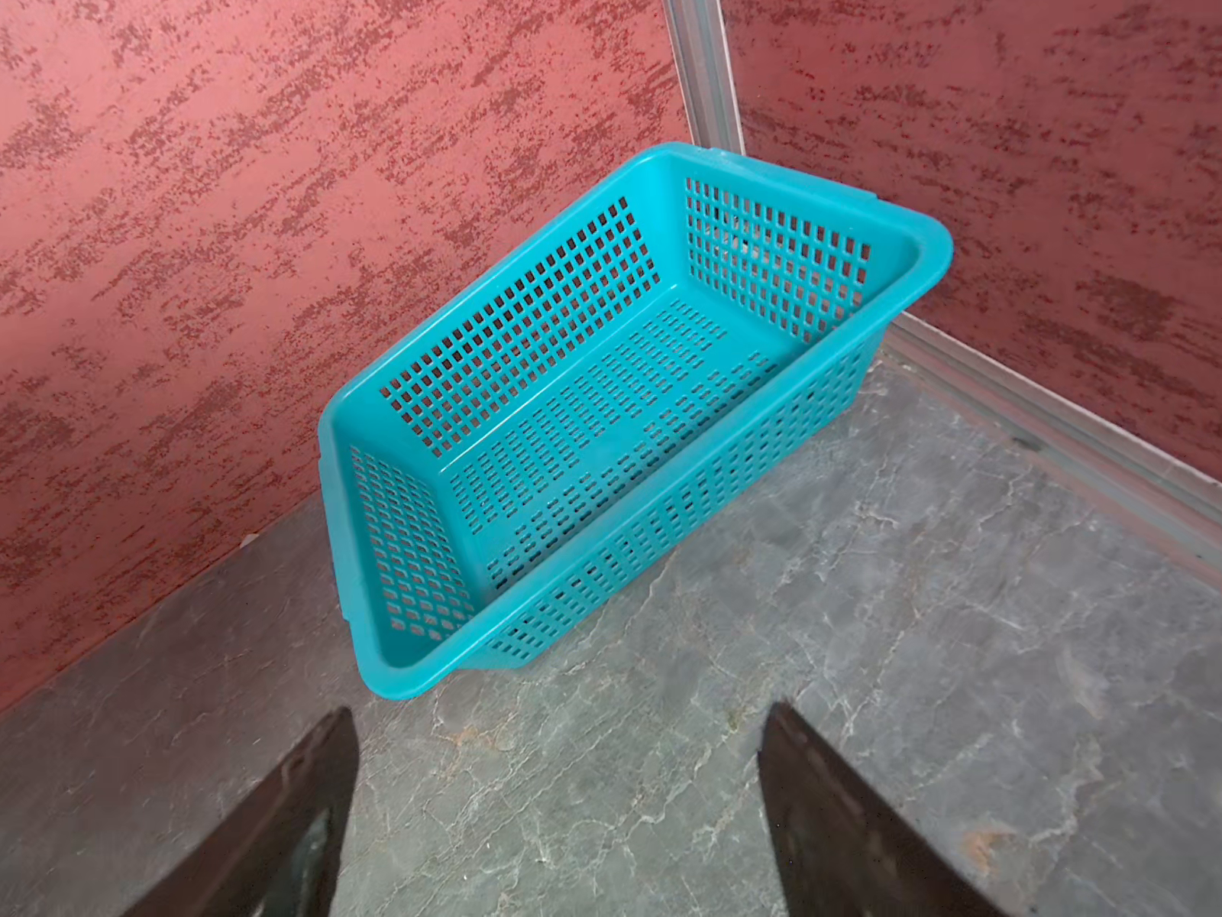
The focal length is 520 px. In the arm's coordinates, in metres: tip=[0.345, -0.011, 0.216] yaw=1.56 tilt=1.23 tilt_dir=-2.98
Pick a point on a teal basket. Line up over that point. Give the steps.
Teal basket: at (648, 354)
Going straight down, the gripper lands at: (755, 862)
Gap right in the image ~ -0.007 m
Gap up in the image ~ 0.326 m
Image right, in the arm's axes = (cos(yaw), sin(yaw)) = (cos(1.56), sin(1.56)) = (0.011, 1.000)
Image up, in the arm's axes = (-sin(yaw), cos(yaw)) = (-1.000, 0.011)
Move = gap right * image right + gap up * image up = -0.007 * (0.011, 1.000) + 0.326 * (-1.000, 0.011) = (-0.326, -0.003) m
New position = tip + move = (0.345, -0.011) + (-0.326, -0.003) = (0.019, -0.014) m
Distance to move = sqrt((-0.326)**2 + (-0.003)**2) = 0.326 m
Lined up before moving (within 0.02 m)? 0.326 >= 0.02, so no
